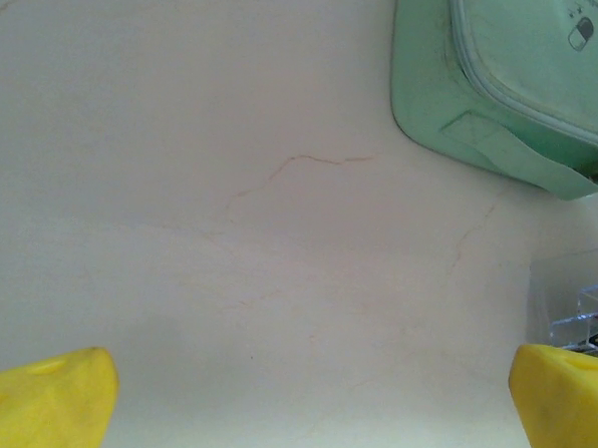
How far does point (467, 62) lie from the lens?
0.864ft

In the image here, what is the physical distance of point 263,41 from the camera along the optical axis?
12.16 inches

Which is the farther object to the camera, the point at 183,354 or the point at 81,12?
the point at 81,12

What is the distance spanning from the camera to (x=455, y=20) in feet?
0.881

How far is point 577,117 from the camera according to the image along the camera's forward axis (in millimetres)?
279

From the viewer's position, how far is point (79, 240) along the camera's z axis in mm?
233

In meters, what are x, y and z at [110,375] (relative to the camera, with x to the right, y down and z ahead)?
(-0.045, 0.036, 0.094)

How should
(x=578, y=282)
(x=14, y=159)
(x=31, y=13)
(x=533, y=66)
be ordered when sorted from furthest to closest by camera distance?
(x=578, y=282), (x=533, y=66), (x=31, y=13), (x=14, y=159)

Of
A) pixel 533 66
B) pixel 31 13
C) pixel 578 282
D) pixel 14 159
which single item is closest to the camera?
pixel 14 159

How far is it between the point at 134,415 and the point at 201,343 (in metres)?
0.051

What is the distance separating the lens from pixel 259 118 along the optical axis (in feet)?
0.956

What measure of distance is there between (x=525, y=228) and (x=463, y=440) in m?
0.189

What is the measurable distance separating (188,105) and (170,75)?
26 mm

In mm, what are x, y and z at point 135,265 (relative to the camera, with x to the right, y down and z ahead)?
(-99, 25, 240)

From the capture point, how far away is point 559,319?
0.339 meters

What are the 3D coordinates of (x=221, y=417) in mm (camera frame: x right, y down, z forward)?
(-46, 114, 234)

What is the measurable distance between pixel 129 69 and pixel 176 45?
39mm

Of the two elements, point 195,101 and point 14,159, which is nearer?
point 14,159

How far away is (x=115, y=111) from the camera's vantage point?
0.259 metres

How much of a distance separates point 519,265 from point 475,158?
0.101 meters

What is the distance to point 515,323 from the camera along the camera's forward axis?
1.057 ft

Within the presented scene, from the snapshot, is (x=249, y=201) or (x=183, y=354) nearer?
(x=183, y=354)

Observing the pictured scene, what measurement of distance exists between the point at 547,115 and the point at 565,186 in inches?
3.44
